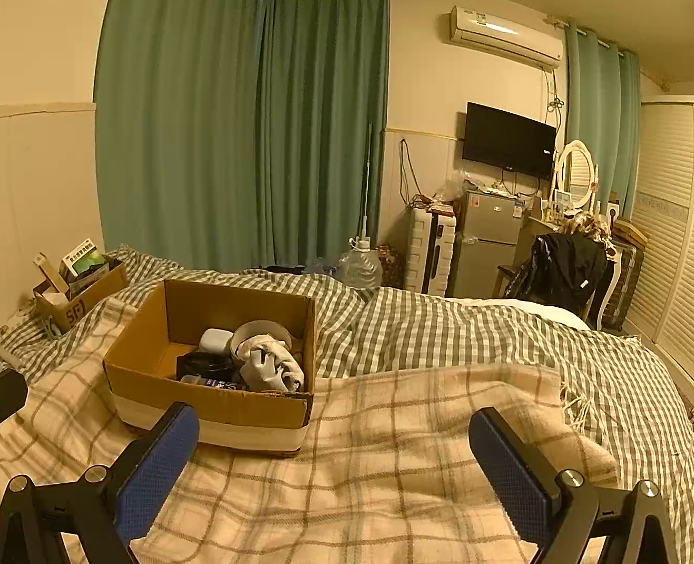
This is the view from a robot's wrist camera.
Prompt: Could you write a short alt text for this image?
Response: Gripper jaws above a plaid blanket in a lived-in bedroom.

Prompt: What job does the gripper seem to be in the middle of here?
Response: Possibly packing or unpacking a box

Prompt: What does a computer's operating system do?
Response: It manages the computer's hardware and lets other programs run on it.

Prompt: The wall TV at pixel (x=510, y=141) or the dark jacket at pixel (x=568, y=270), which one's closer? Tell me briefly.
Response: the dark jacket

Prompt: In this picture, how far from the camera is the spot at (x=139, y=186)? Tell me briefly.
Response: 1.04 m or so.

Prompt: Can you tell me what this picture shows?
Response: A two-jawed gripper is held over a bed with checked and plaid covers, in a room with green curtains, a wall-mounted screen and an air conditioner.

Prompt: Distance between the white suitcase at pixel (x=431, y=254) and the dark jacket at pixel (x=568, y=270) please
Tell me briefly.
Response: About 0.91 m, straight-line.

